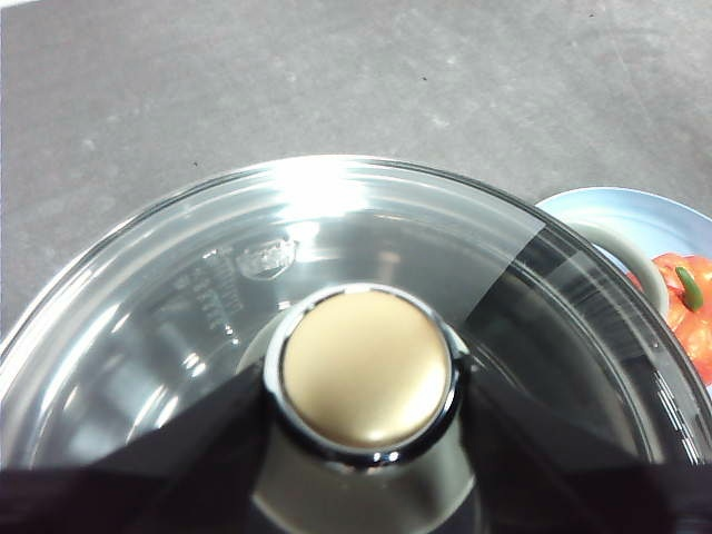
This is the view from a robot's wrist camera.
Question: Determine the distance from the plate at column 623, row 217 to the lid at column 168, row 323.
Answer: roughly 334 millimeters

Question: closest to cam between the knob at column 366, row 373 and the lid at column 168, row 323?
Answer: That's the knob.

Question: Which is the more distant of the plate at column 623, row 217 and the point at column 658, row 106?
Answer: That would be the point at column 658, row 106.

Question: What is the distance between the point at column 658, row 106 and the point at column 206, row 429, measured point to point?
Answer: The distance is about 530 millimeters.

